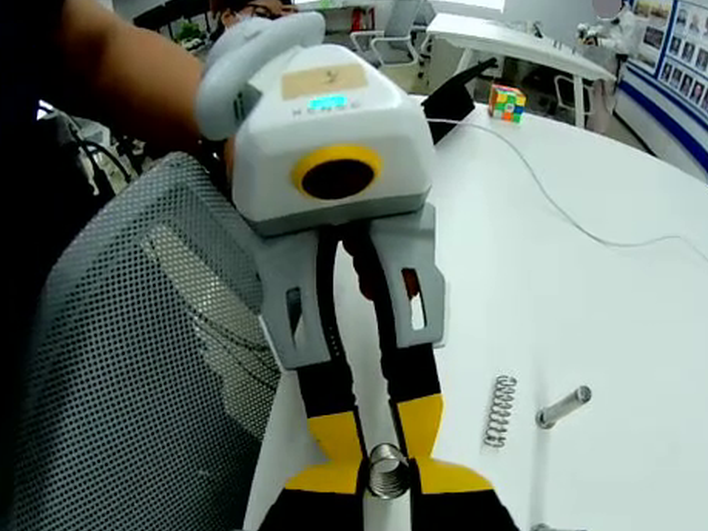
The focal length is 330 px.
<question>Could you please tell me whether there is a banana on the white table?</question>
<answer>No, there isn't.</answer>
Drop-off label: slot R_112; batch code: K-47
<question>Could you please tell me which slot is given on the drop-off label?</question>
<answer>Slot R_112.</answer>
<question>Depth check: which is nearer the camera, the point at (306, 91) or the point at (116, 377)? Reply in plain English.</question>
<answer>Comparing the point at (306, 91) with the point at (116, 377), the nearer to the camera is the point at (306, 91).</answer>
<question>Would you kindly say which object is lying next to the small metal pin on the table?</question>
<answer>A coiled metal spring is lying next to the pin.</answer>
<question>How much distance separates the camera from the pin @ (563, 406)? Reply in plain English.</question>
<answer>The distance between the lens and the pin @ (563, 406) is 160 millimetres.</answer>
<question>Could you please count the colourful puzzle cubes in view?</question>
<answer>There is one colourful puzzle cube.</answer>
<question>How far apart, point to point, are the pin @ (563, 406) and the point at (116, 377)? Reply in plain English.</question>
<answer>distance from the pin @ (563, 406) to the point at (116, 377) is roughly 281 millimetres</answer>
